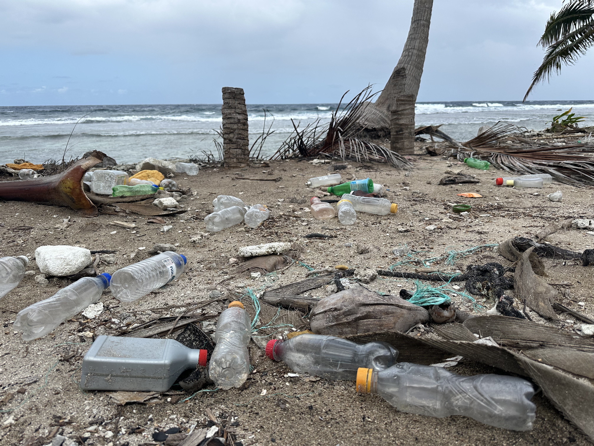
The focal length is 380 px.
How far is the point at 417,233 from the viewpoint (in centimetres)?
273

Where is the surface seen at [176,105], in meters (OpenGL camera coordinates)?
(-12.42, 12.12, -38.88)

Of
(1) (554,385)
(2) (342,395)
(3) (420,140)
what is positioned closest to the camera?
(1) (554,385)

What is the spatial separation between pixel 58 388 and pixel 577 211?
12.0 feet

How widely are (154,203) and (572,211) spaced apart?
359 centimetres

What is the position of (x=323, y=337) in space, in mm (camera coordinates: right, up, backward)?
(100, -435, -1433)

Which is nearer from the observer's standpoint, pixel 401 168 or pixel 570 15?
pixel 401 168

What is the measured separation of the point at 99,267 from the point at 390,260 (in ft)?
5.78

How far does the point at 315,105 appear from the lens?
34438mm

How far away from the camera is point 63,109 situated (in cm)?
2830

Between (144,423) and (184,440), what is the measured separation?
155 mm

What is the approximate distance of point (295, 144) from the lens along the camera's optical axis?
6047 mm

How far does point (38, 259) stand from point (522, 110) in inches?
1282

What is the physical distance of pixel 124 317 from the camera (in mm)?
1735

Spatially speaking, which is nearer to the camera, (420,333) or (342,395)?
(342,395)

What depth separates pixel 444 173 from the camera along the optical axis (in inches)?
188

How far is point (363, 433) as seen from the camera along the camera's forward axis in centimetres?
112

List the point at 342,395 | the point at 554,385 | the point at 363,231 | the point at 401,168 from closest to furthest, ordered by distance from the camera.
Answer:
the point at 554,385 → the point at 342,395 → the point at 363,231 → the point at 401,168

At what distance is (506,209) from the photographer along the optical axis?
3.27 m

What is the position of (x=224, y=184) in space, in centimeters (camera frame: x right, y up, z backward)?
(-86, 46, -450)

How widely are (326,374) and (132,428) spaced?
2.11 ft

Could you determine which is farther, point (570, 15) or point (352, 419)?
point (570, 15)

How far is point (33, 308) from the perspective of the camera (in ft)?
5.41
